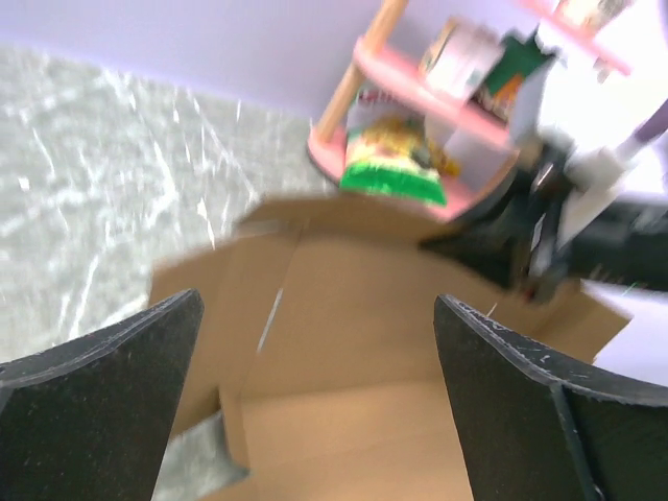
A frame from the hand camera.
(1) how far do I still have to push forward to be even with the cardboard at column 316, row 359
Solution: I'd say 79 millimetres.
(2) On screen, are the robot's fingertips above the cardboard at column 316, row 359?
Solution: Yes.
